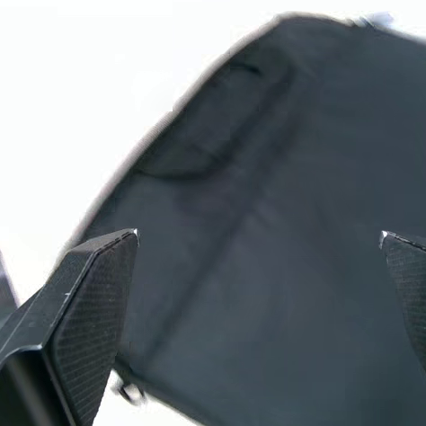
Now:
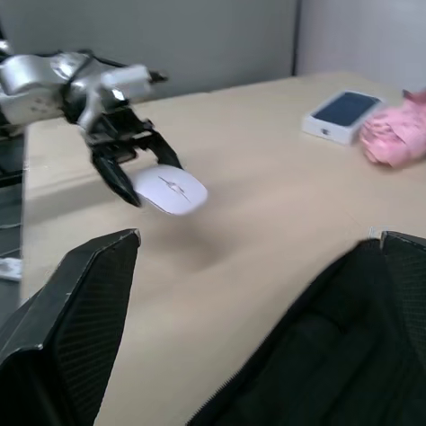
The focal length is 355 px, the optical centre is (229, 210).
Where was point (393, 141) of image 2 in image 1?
out of view
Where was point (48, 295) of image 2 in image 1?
on the gripper
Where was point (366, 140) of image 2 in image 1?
out of view
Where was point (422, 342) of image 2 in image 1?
on the gripper
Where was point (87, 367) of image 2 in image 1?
on the gripper
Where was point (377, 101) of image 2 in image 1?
out of view
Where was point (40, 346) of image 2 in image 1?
on the gripper
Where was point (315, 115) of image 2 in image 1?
out of view
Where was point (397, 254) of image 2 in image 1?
on the gripper
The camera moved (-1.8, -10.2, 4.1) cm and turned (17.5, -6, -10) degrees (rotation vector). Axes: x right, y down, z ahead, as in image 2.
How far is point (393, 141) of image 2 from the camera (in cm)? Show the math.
In image 1: out of view, so can't triangulate
Depth ≈ 50.7 cm
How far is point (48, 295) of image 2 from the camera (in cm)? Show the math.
In image 1: it moves with the camera, so can't triangulate
Depth ≈ 6.5 cm
